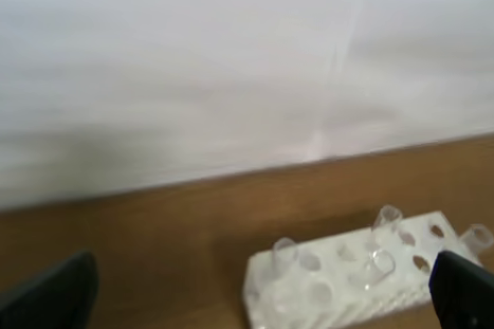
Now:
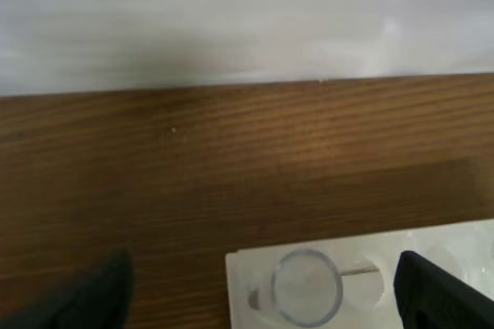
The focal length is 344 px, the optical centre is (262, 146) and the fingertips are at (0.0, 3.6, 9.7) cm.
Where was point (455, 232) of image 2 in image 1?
[347, 237]
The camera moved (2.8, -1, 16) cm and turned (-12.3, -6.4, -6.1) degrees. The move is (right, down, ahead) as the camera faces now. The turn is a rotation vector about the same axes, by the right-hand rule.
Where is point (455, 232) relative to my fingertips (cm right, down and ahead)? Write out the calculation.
Match in image 1: (347, 237)
Lens distortion: small
Corrected for the turn = (347, 237) rotated by (12.3, 6.4, 6.1) degrees = (379, 173)
Disparity in x = 379 − 455 = -76 px
Pixels from centre = 379 − 262 = 117 px
Depth = (focal length × move right − pixels from centre × move ahead) / disparity = (344 × 2.8 − 117 × 16) / (-76) = (963.2 − 1872) / (-76) = -908.8 / (-76) = 12.0 cm
Right of the camera = (x − centre x) × depth / focal length = (455 − 262) × 12.0 / 344 = 6.7 cm
Down from the camera = (y − centre y) × depth / focal length = (232 − 146) × 12.0 / 344 = 3.0 cm
Offset = (right, down, depth) − fingertips = (6.7, 3.0, 12.0) − (0.0, 3.6, 9.7) = (6.7, -0.6, 2.3) cm
Would the fingertips close on that exact spot? no
